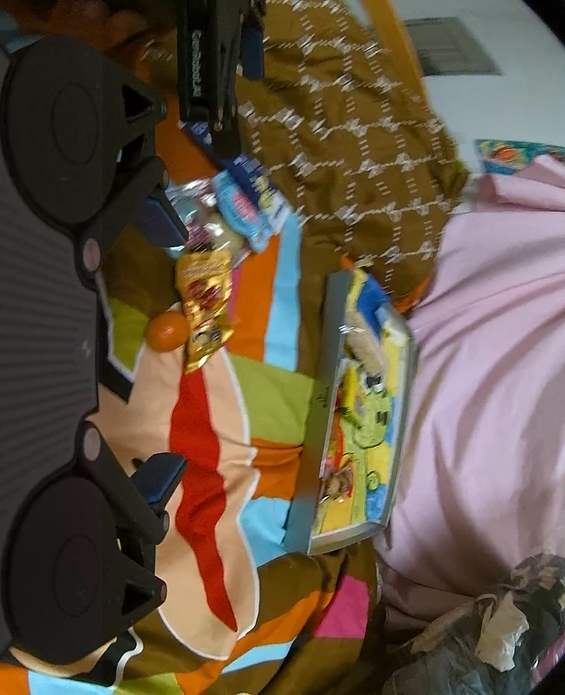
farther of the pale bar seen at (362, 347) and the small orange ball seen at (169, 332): The pale bar.
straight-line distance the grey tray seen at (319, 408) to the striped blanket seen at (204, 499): 0.16 m.
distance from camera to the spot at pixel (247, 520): 0.29 m.
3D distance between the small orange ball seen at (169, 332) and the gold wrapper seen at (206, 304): 0.05 m.
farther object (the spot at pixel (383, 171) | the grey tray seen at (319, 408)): The spot at pixel (383, 171).
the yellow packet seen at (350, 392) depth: 0.36 m.
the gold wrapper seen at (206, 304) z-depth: 0.28 m.
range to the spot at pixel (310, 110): 0.33 m.
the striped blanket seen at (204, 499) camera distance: 0.26 m.
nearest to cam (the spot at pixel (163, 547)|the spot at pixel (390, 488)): The spot at pixel (163, 547).
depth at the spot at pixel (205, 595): 0.20 m.
